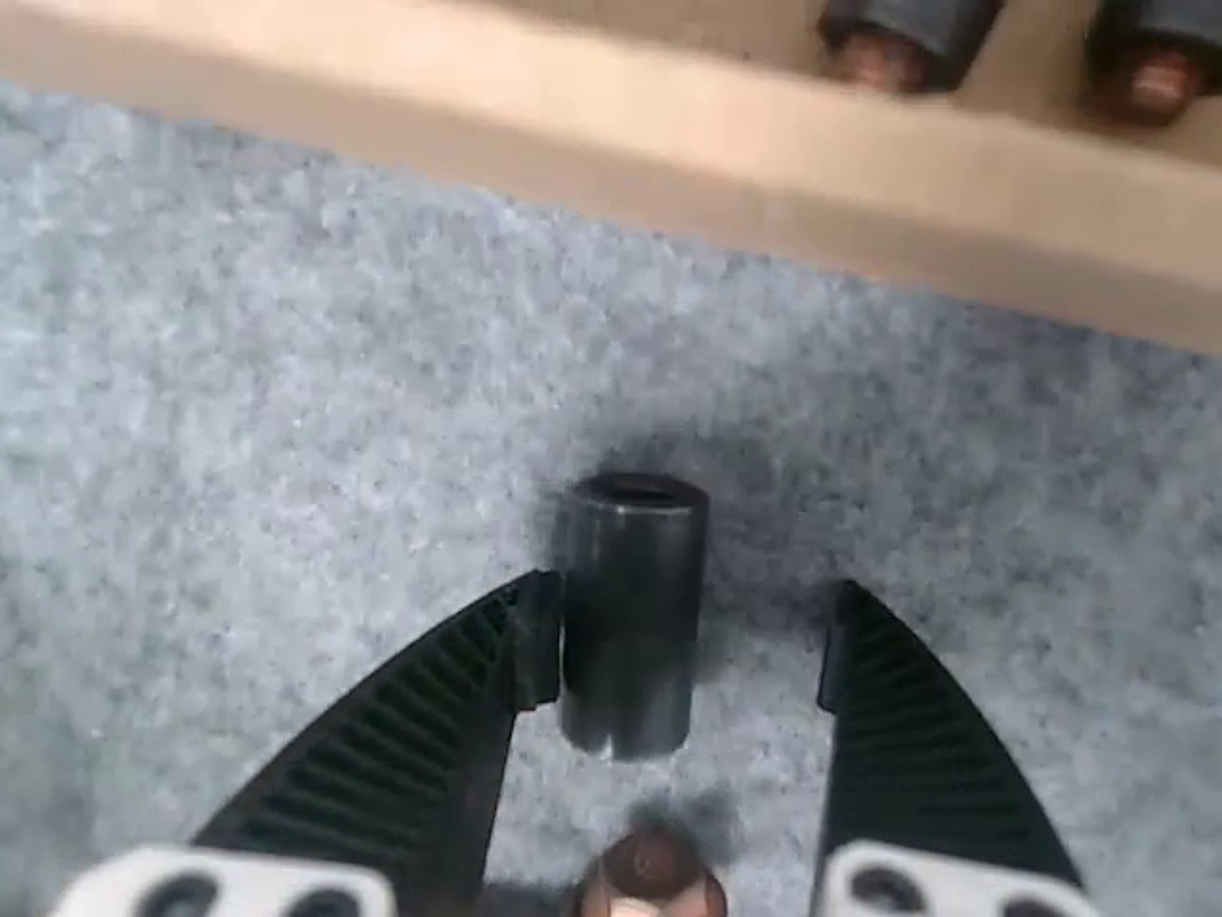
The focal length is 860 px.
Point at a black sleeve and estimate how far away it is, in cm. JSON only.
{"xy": [629, 608], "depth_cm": 10.6}
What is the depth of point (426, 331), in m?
0.118
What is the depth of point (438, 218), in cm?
11.5
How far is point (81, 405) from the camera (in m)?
0.121
